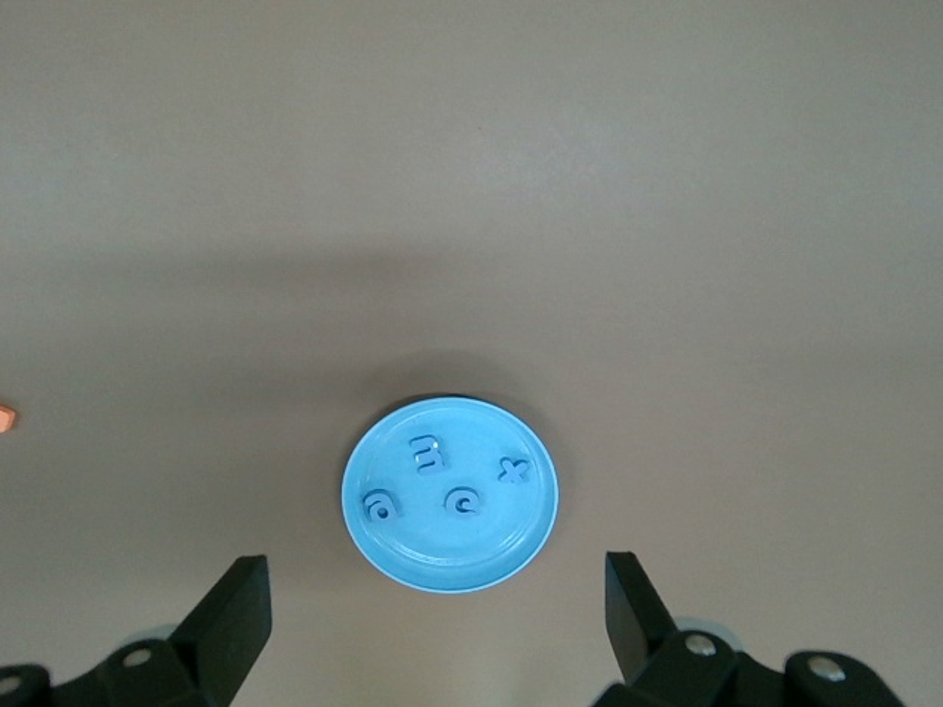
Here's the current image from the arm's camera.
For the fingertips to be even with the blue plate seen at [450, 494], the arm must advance 0.36 m.
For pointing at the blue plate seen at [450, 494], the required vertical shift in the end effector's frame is down.
